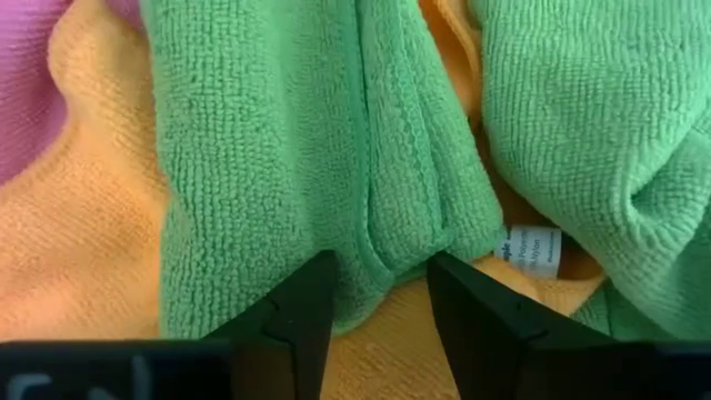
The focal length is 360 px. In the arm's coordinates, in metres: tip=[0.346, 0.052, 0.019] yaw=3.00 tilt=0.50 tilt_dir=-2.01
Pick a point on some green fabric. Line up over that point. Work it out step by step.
Green fabric: at (317, 153)
Spot straight below the gripper: (387, 263)
Offset right in the picture ~ -0.022 m
Offset up in the picture ~ 0.033 m
Picture right, in the arm's axes = (cos(yaw), sin(yaw)) = (cos(3.00), sin(3.00)) = (-0.990, 0.141)
Picture up, in the arm's axes = (-sin(yaw), cos(yaw)) = (-0.141, -0.990)
Move = offset right * picture right + offset up * picture up = -0.022 * (-0.990, 0.141) + 0.033 * (-0.141, -0.990) = (0.017, -0.036) m
New position = tip + move = (0.346, 0.052) + (0.017, -0.036) = (0.363, 0.016) m
Distance to move = sqrt(0.017**2 + (-0.036)**2) = 0.040 m
Already lined up (within 0.02 m)? 0.040 >= 0.02, so no
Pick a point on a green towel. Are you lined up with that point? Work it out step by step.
Green towel: at (598, 65)
Spot straight below the gripper: (387, 263)
Offset right in the picture ~ 0.055 m
Offset up in the picture ~ 0.055 m
Picture right, in the arm's axes = (cos(yaw), sin(yaw)) = (cos(3.00), sin(3.00)) = (-0.990, 0.141)
Picture up, in the arm's axes = (-sin(yaw), cos(yaw)) = (-0.141, -0.990)
Move = offset right * picture right + offset up * picture up = 0.055 * (-0.990, 0.141) + 0.055 * (-0.141, -0.990) = (-0.062, -0.047) m
New position = tip + move = (0.346, 0.052) + (-0.062, -0.047) = (0.284, 0.005) m
Distance to move = sqrt((-0.062)**2 + (-0.047)**2) = 0.078 m
Lined up (within 0.02 m)? 0.078 >= 0.02, so no
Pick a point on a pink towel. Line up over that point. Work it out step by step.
Pink towel: at (33, 111)
Spot straight below the gripper: (387, 263)
Offset right in the picture ~ -0.111 m
Offset up in the picture ~ 0.048 m
Picture right, in the arm's axes = (cos(yaw), sin(yaw)) = (cos(3.00), sin(3.00)) = (-0.990, 0.141)
Picture up, in the arm's axes = (-sin(yaw), cos(yaw)) = (-0.141, -0.990)
Move = offset right * picture right + offset up * picture up = -0.111 * (-0.990, 0.141) + 0.048 * (-0.141, -0.990) = (0.103, -0.063) m
New position = tip + move = (0.346, 0.052) + (0.103, -0.063) = (0.449, -0.011) m
Distance to move = sqrt(0.103**2 + (-0.063)**2) = 0.121 m
Already lined up (within 0.02 m)? 0.121 >= 0.02, so no
